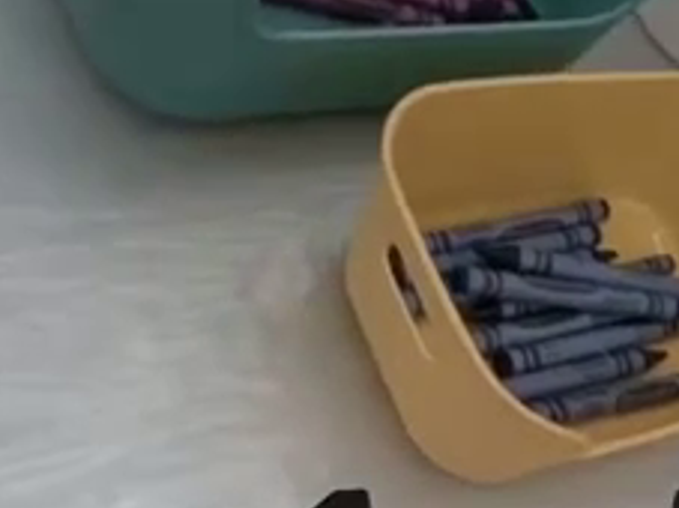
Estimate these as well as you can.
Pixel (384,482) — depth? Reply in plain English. It's roughly 270 millimetres from the lens.
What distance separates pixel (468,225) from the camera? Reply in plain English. Roughly 316 millimetres from the viewpoint.
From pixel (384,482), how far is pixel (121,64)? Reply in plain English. 139 millimetres or so.
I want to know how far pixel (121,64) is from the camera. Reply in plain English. Roughly 287 millimetres from the viewpoint.
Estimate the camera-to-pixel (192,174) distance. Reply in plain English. Roughly 303 millimetres.
